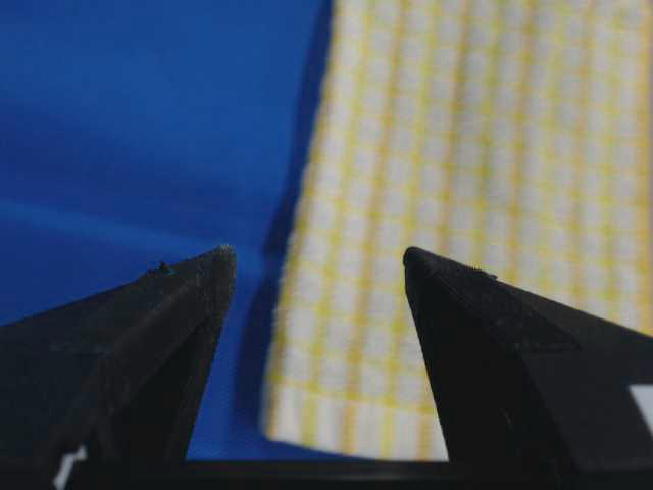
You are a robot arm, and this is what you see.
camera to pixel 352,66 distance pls 24.7 cm.
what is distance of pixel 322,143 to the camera 24.1 cm.
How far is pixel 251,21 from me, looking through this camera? 25.4 cm.
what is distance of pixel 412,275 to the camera 14.9 cm.
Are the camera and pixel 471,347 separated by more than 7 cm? Yes.
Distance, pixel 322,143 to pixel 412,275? 10.4 cm.
